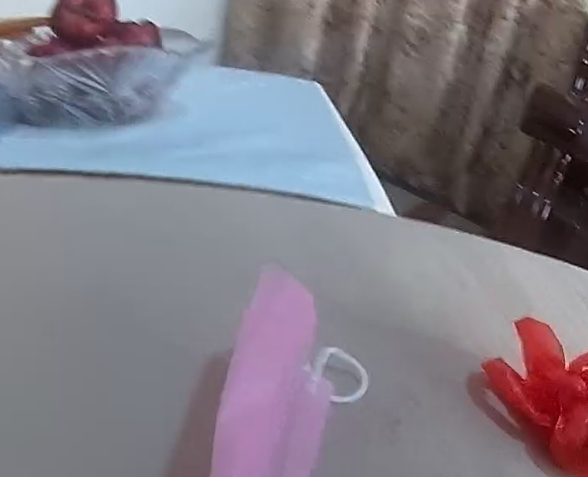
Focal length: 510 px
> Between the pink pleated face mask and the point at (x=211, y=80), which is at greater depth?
the point at (x=211, y=80)
